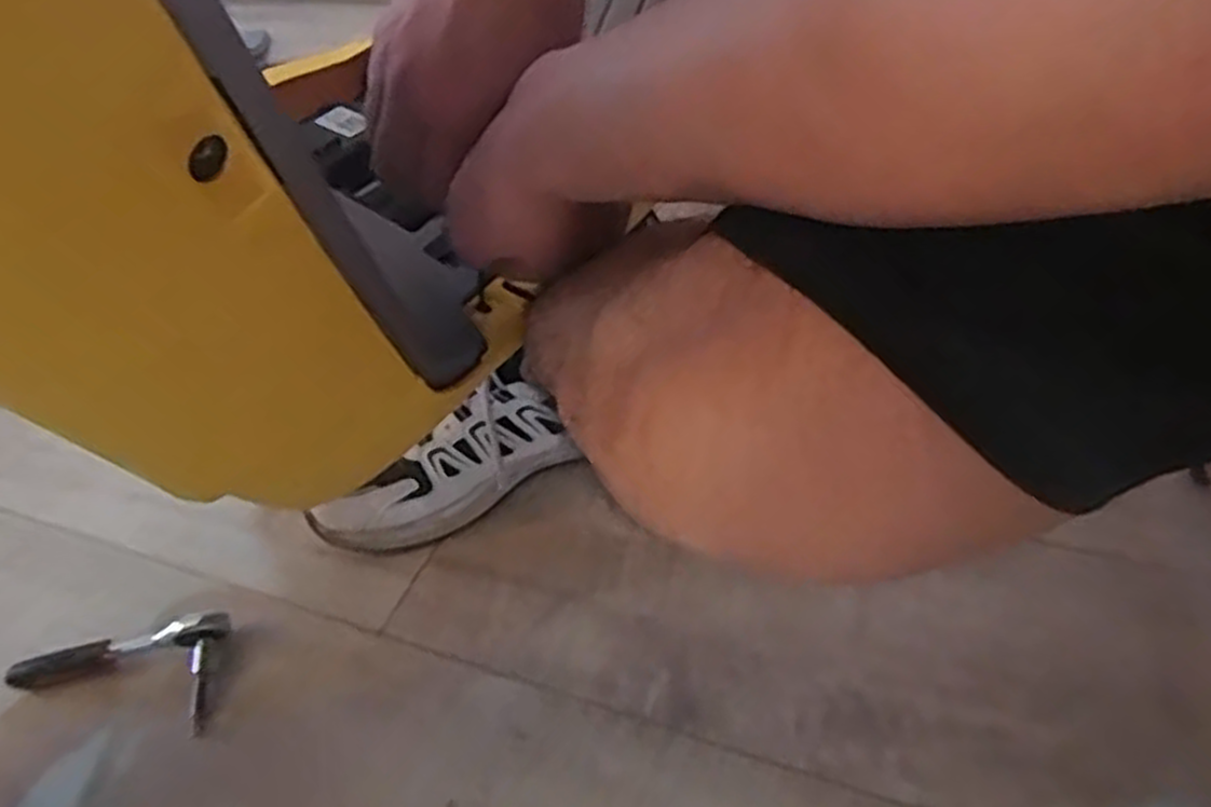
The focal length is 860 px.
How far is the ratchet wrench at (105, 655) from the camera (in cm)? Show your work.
Edges: (8, 667), (208, 718)
Actual size across the view ≈ 13.2 cm
Apparent size = √((208 − 8)² + (718 − 667)²) = 206 px
Depth = focal length × actual size / apparent size = 860 × 13.2 / 206 = 55.1 cm
